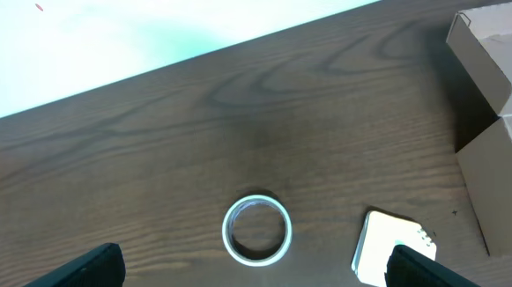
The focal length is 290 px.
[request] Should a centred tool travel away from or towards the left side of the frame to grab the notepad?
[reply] away from
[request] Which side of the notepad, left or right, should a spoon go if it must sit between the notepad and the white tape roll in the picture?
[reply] left
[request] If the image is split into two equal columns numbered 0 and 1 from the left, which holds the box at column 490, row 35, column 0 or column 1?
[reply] column 1
